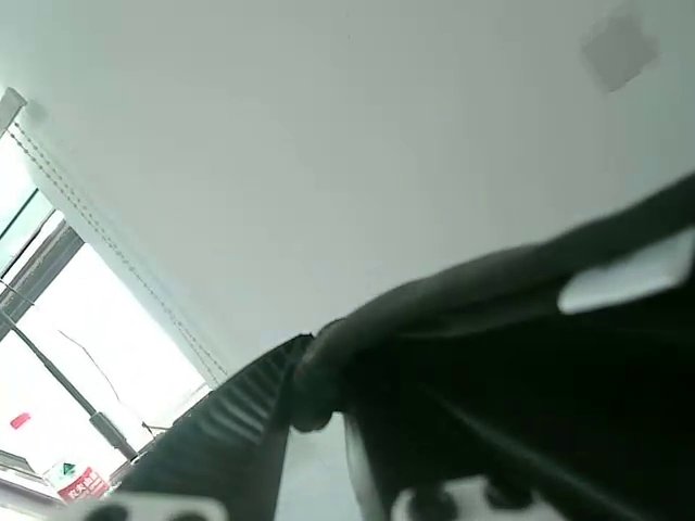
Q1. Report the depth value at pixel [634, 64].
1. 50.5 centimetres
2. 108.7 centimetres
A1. 1. 50.5 centimetres

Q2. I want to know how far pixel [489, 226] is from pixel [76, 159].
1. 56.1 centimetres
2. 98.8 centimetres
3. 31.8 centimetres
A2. 1. 56.1 centimetres

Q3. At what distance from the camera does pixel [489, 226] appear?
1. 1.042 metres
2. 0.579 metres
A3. 2. 0.579 metres

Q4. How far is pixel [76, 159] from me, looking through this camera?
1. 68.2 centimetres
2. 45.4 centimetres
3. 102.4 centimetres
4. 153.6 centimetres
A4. 1. 68.2 centimetres

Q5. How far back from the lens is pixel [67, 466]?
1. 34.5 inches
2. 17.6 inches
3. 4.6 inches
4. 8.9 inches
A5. 1. 34.5 inches

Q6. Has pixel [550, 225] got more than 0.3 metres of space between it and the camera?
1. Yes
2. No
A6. 1. Yes

